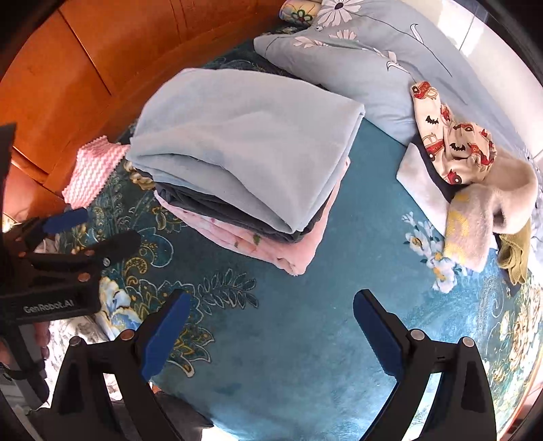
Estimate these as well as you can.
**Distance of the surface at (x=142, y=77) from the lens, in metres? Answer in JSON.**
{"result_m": 0.346}

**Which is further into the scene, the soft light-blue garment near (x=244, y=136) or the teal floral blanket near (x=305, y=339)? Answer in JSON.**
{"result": "teal floral blanket"}

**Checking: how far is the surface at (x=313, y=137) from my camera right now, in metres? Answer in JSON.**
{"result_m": 0.183}

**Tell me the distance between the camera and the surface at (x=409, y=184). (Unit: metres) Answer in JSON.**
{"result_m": 0.353}

